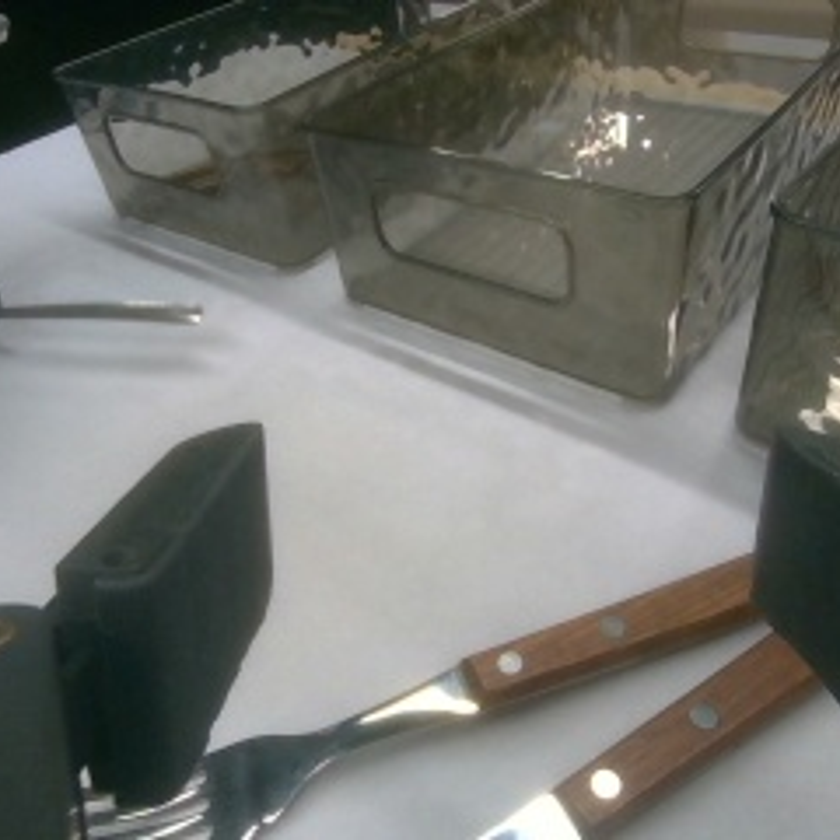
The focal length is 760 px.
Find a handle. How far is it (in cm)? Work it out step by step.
Position in the image: (687, 610)
Edge pixels: (605, 609), (624, 662)
Apparent size = sqrt((624 - 605)**2 + (662 - 609)**2) = 56 px
Real size ~ 1.3 cm
Distance from the camera = focal length * real size / apparent size = 760 * 1.3 / 56 = 17.6 cm
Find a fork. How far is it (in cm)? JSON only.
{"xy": [250, 778], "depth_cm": 17.4}
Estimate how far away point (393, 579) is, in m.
0.22
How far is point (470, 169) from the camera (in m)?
0.24
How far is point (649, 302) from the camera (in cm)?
23.2
